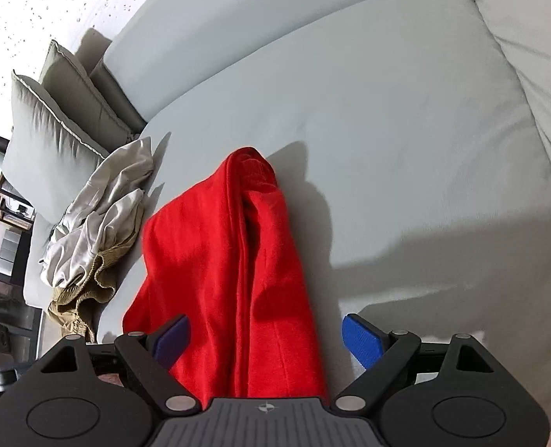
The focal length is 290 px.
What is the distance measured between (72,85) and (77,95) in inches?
1.59

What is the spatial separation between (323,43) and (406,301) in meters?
0.36

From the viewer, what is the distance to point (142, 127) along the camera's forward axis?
79.9 cm

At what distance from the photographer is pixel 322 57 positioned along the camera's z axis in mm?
341

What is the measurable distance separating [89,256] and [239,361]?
319 millimetres

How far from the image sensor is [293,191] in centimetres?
25.2

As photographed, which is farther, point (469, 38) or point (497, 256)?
point (469, 38)

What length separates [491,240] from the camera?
14.3 centimetres

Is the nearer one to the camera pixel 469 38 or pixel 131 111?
pixel 469 38

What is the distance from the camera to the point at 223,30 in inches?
19.77

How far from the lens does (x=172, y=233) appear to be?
0.27 metres

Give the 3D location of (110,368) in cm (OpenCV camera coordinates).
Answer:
(-5.4, 4.6, 7.5)

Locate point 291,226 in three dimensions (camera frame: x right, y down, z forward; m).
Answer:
(0.013, 0.002, 0.232)

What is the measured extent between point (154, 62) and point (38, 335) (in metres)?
2.79

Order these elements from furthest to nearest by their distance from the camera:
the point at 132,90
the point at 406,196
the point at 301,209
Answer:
the point at 132,90 → the point at 301,209 → the point at 406,196

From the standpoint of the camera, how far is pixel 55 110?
59.2cm

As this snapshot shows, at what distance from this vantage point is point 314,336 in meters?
0.15
